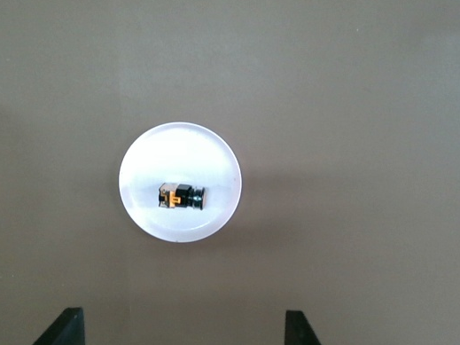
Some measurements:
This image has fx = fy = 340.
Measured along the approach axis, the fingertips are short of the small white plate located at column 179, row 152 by 37.4 cm.
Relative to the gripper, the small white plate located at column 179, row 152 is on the left.
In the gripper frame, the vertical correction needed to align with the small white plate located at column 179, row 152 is 8.0 cm up.
